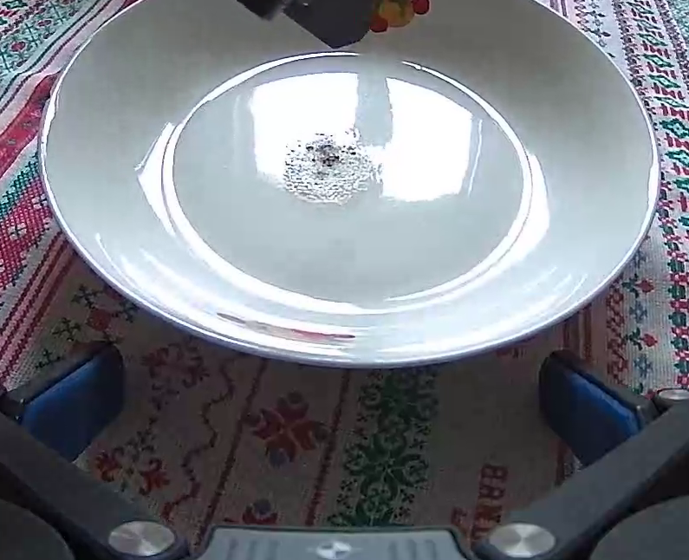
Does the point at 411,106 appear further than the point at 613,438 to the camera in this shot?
Yes

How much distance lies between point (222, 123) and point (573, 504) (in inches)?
6.93

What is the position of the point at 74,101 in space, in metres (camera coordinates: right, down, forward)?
(-0.077, -0.049, 0.167)

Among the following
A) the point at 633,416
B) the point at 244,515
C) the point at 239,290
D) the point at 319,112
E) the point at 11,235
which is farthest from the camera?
the point at 319,112

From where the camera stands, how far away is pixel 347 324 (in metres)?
0.161

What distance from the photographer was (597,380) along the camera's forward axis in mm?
114

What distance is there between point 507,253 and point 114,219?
0.108m

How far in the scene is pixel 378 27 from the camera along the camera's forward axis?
0.786ft

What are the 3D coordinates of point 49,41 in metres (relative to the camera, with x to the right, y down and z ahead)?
(-0.130, -0.102, 0.249)

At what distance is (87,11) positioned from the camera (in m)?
0.266

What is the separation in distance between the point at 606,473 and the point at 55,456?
0.068m

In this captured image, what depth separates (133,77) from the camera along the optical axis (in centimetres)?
20.1

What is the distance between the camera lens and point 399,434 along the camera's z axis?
0.495 ft

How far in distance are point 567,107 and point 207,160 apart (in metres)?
0.120

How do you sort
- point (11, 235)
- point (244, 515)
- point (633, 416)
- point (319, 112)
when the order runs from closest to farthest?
point (633, 416), point (244, 515), point (11, 235), point (319, 112)

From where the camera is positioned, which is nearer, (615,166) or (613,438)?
(613,438)

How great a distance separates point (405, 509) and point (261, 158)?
117 millimetres

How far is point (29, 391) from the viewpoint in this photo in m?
0.101

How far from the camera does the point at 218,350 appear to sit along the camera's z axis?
16.3 cm

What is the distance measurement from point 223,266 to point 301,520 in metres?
0.067

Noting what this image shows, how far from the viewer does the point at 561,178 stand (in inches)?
7.56

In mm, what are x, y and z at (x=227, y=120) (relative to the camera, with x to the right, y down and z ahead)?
(-40, -53, 211)

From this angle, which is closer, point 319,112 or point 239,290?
point 239,290
